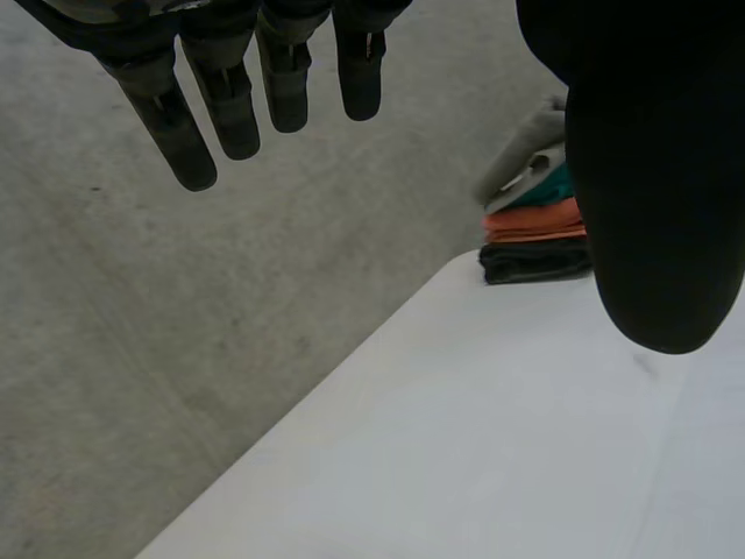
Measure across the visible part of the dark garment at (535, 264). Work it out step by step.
Physical span ≈ 5.6 cm
Opposite edges: (534, 243), (536, 280)
Span in pixels = √((536 - 534)² + (280 - 243)²) = 37 px
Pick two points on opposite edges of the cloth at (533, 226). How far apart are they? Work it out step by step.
Physical span ≈ 5.0 cm
Opposite edges: (529, 206), (536, 239)
Span in pixels = √((536 - 529)² + (239 - 206)²) = 34 px
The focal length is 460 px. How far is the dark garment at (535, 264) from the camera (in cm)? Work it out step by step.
Depth = focal length × physical span / span in pixels = 460 × 5.6 / 37 = 69.6 cm
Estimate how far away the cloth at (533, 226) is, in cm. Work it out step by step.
Depth = focal length × physical span / span in pixels = 460 × 5.0 / 34 = 67.6 cm
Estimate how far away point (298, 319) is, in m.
0.774
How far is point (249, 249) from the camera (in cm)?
73.5
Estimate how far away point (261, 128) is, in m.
0.777
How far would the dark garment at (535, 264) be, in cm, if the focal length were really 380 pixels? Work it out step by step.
Depth = focal length × physical span / span in pixels = 380 × 5.6 / 37 = 57.5 cm
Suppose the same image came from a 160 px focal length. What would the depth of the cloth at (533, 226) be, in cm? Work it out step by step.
Depth = focal length × physical span / span in pixels = 160 × 5.0 / 34 = 23.5 cm
